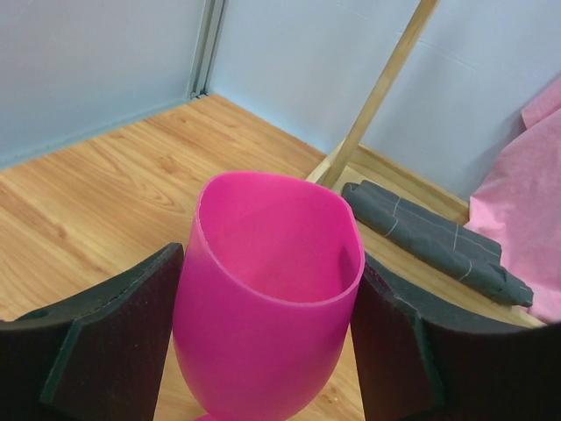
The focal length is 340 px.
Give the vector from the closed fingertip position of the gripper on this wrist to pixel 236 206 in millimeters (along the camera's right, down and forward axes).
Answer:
(-13, -20, 9)

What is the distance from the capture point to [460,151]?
59.8 centimetres

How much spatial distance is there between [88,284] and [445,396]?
1.043 ft

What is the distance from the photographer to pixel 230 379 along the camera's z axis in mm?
113

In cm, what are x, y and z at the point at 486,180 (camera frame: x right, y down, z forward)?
(35.6, -4.8, 57.8)

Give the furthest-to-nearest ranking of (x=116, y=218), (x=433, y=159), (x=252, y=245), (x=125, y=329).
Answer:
(x=433, y=159), (x=116, y=218), (x=252, y=245), (x=125, y=329)

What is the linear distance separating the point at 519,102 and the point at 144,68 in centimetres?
61.8

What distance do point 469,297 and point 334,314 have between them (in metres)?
0.38

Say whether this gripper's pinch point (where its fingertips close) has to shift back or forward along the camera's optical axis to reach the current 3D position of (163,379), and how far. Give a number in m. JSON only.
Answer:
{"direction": "forward", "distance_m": 0.119}

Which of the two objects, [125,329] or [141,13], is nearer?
[125,329]

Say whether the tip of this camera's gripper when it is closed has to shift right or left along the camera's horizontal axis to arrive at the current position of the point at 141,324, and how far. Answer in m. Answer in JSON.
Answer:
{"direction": "left", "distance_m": 0.034}

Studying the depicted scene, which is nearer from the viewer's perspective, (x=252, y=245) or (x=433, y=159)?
(x=252, y=245)

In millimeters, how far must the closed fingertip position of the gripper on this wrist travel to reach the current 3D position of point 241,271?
29

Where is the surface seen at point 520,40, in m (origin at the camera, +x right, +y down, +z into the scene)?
(0.358, -0.247, 0.499)

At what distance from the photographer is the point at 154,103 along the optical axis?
0.66 m

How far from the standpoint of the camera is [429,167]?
632 millimetres

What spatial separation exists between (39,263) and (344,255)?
0.963 feet

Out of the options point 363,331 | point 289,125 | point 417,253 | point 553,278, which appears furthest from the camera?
point 289,125

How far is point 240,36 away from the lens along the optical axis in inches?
26.17

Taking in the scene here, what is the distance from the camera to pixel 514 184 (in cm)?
54.4

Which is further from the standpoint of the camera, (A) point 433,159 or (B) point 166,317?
(A) point 433,159

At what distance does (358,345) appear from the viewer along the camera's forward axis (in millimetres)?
120

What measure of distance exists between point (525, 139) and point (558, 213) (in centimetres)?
12.0

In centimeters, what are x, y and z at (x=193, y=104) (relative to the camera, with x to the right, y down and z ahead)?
(-15.8, -19.3, 63.6)

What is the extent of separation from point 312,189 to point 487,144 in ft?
1.79

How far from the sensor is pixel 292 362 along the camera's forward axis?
0.353 feet

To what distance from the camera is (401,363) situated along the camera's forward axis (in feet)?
0.26
